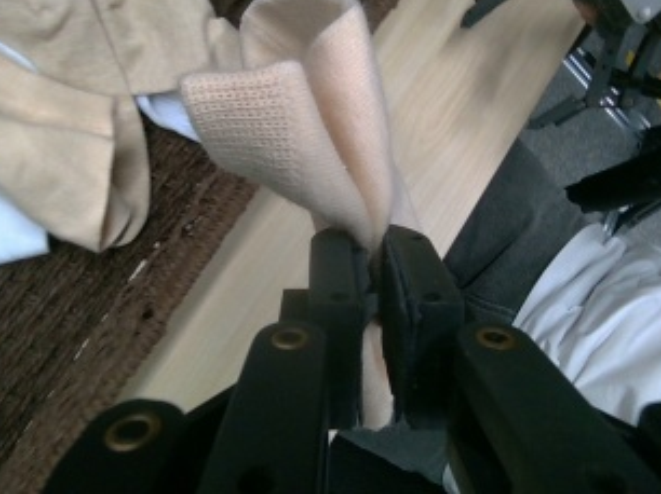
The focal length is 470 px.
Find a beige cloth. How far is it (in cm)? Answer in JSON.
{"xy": [46, 136], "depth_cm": 23.0}
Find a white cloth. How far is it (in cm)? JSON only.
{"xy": [657, 333], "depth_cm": 40.6}
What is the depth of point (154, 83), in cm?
27.5
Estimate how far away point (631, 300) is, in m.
0.420
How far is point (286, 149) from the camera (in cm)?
8.6
